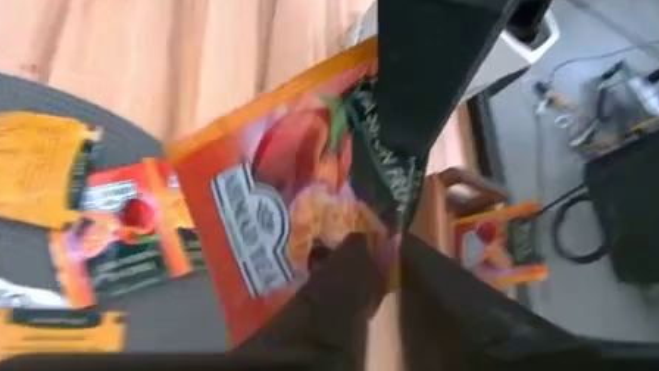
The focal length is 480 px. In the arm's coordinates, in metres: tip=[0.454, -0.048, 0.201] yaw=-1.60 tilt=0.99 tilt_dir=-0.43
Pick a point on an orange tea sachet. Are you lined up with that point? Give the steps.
Orange tea sachet: pixel (11, 174)
Going straight down, the gripper lands at: (166, 364)
Gap right in the image ≈ -0.100 m
Gap up in the image ≈ 0.085 m
Image right, in the arm's axes = (cos(yaw), sin(yaw)) = (cos(-1.60), sin(-1.60)) = (-0.029, -1.000)
Image up, in the arm's axes = (-sin(yaw), cos(yaw)) = (1.000, -0.029)
Move = gap right × image right + gap up × image up = -0.100 × (-0.029, -1.000) + 0.085 × (1.000, -0.029) = (0.088, 0.098) m
Goal = tip + move = (0.454, -0.048) + (0.088, 0.098) = (0.542, 0.050) m
Length of the move = √(0.088² + 0.098²) = 0.132 m
Lined up (within 0.02 m)? 0.132 ≥ 0.02, so no
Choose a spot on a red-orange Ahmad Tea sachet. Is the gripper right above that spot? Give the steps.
Red-orange Ahmad Tea sachet: pixel (118, 251)
Going straight down, the gripper lands at: (166, 364)
Gap right in the image ≈ -0.038 m
Gap up in the image ≈ 0.057 m
Image right, in the arm's axes = (cos(yaw), sin(yaw)) = (cos(-1.60), sin(-1.60)) = (-0.029, -1.000)
Image up, in the arm's axes = (-sin(yaw), cos(yaw)) = (1.000, -0.029)
Move = gap right × image right + gap up × image up = -0.038 × (-0.029, -1.000) + 0.057 × (1.000, -0.029) = (0.058, 0.036) m
Goal = tip + move = (0.454, -0.048) + (0.058, 0.036) = (0.512, -0.012) m
Length of the move = √(0.058² + 0.036²) = 0.068 m
Lined up (within 0.02 m)? 0.068 ≥ 0.02, so no
